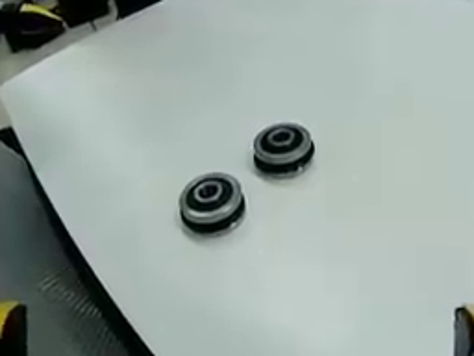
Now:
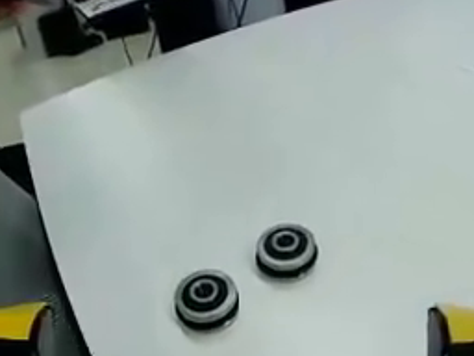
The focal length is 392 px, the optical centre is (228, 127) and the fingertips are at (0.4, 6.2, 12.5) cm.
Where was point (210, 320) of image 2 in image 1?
[217, 220]
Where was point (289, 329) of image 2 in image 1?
[295, 226]
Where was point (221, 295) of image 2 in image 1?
[225, 194]
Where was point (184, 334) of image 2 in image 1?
[192, 240]
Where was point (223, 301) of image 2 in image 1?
[228, 199]
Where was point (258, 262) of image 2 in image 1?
[255, 160]
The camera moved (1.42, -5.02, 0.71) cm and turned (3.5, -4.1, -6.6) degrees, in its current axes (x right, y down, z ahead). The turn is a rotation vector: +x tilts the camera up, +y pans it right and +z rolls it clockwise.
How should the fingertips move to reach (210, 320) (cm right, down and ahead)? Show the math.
Match in image 1: (217, 220)
Lens distortion: too large to triangulate
Depth by eye ≈ 22.2 cm
Right of the camera ≈ -1.1 cm
Down from the camera ≈ 12.0 cm
From the fingertips = (right, down, depth) − fingertips = (-1.1, 12.0, 22.2) − (0.4, 6.2, 12.5) = (-1.5, 5.8, 9.7) cm
Would closing now pinch that exact spot? no
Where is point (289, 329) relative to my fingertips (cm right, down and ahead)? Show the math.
Match in image 1: (295, 226)
Lens distortion: too large to triangulate
Depth by eye ≈ 22.3 cm
Right of the camera ≈ 3.9 cm
Down from the camera ≈ 12.8 cm
From the fingertips = (right, down, depth) − fingertips = (3.9, 12.8, 22.3) − (0.4, 6.2, 12.5) = (3.5, 6.6, 9.8) cm
Would closing now pinch that exact spot? no
